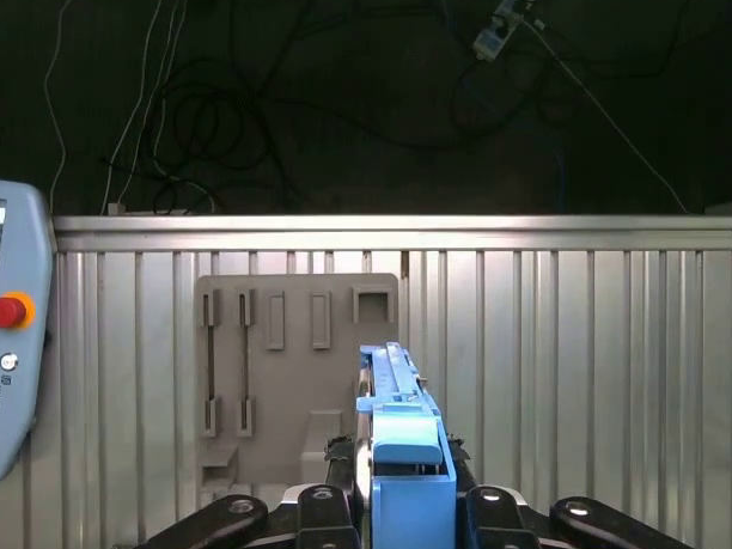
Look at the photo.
the disk at (397, 443) z distance from camera ... 11.9 cm
deeper object, point (122, 130) vs the teach pendant at (2, 342) ... point (122, 130)
direct distance point (1, 311)–point (36, 29) ... 129.5 cm
dist the disk at (397, 443) to the teach pendant at (2, 342) ... 48.4 cm
